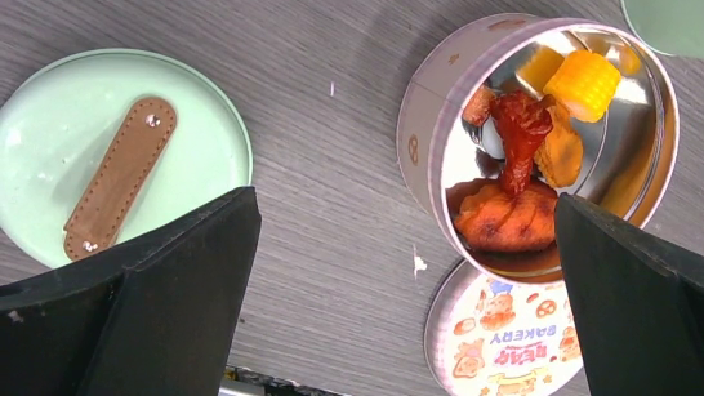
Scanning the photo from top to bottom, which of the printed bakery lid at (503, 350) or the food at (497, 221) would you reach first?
the food

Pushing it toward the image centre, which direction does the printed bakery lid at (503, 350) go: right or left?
left

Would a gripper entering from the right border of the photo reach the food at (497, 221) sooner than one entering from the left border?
yes

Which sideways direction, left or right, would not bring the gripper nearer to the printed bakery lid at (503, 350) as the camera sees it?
left

